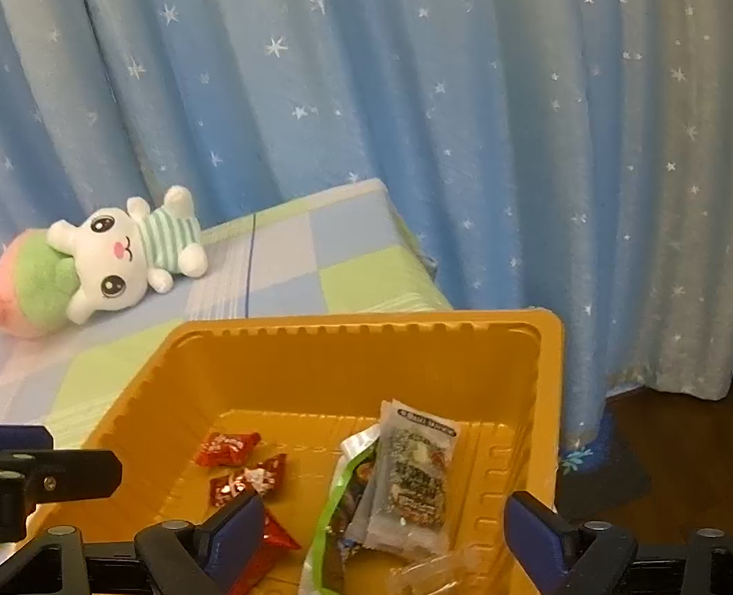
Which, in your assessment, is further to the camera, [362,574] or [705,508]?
[705,508]

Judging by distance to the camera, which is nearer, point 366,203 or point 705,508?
point 366,203

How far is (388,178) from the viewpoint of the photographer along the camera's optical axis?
2.692 ft

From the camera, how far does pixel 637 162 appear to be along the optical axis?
2.851ft

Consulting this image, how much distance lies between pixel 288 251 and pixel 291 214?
0.119 m

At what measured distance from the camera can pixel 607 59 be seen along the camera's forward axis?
2.417 ft

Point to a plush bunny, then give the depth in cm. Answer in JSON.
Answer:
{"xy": [110, 265], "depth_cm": 54.3}

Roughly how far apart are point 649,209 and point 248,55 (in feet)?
2.633

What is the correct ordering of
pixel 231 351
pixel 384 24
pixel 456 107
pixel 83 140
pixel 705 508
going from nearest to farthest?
pixel 231 351 → pixel 83 140 → pixel 384 24 → pixel 456 107 → pixel 705 508

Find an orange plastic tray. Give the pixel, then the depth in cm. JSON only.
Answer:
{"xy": [317, 355], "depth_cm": 33.1}

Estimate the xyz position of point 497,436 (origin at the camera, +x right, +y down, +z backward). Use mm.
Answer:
(78, 81, -293)

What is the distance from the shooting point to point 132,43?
62.2cm

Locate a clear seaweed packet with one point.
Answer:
[414, 472]

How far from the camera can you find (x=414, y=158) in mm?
835

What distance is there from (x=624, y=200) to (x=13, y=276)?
1016mm

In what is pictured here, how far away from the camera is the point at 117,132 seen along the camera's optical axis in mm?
676

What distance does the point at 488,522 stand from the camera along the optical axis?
24.8 cm

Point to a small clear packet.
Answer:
(435,579)

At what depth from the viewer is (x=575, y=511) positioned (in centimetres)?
98.9

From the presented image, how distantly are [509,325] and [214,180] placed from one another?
64.9cm

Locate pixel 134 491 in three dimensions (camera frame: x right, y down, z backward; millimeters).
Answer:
(-152, 121, -297)
